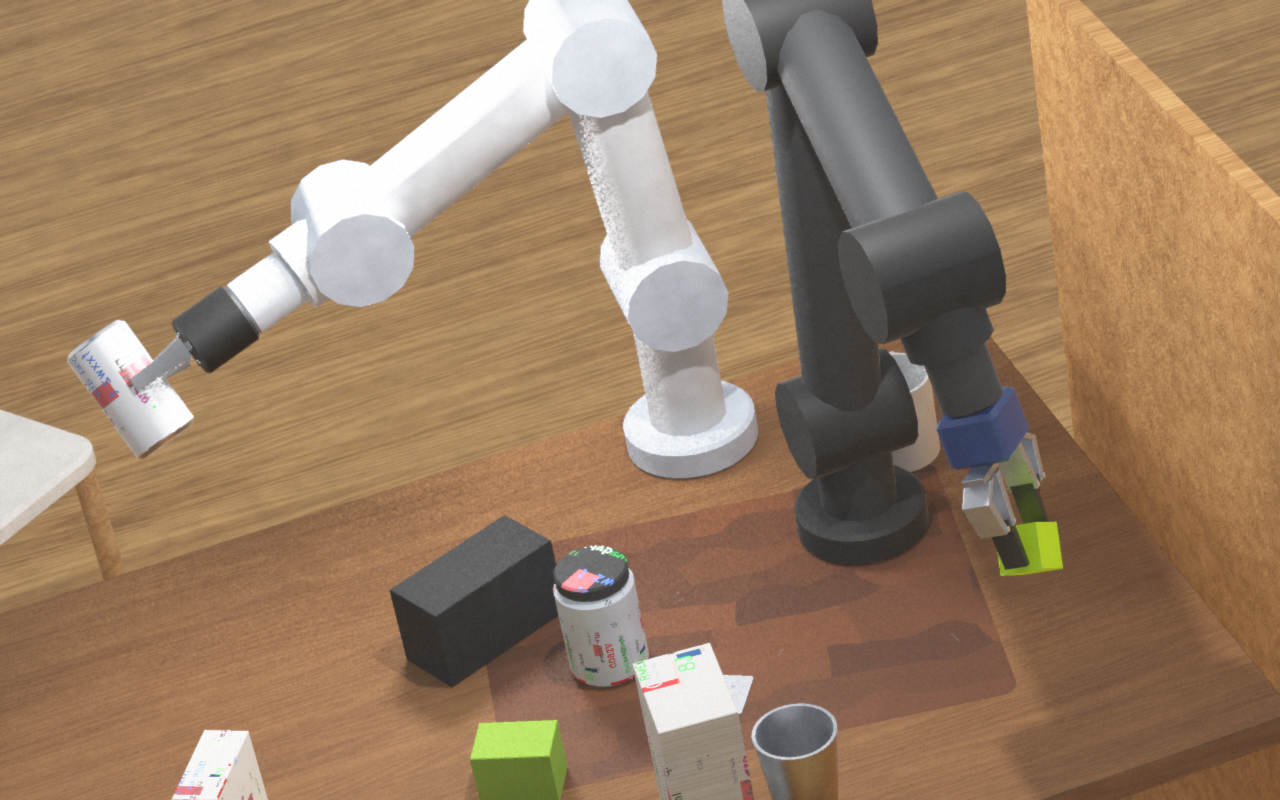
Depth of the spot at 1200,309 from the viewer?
3.35 m
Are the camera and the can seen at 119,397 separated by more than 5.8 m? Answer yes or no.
No
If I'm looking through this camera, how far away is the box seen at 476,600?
3.30 m
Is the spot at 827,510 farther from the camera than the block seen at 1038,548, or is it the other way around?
The spot at 827,510
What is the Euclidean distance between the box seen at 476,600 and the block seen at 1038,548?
0.61 m
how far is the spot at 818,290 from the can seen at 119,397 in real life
0.68 m
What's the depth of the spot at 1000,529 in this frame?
2.89 m
